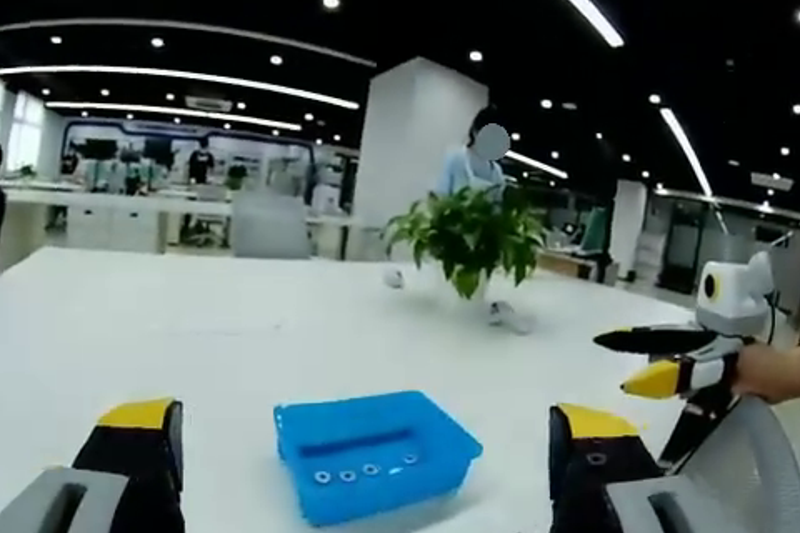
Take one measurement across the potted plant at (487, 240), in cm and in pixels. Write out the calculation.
Real size: about 32.5 cm
Edge pixels: (411, 252), (542, 232)
Apparent size = sqrt((542 - 411)^2 + (252 - 232)^2) = 133 px
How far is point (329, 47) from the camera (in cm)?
344.1
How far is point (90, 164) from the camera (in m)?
3.843
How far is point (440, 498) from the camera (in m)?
0.255
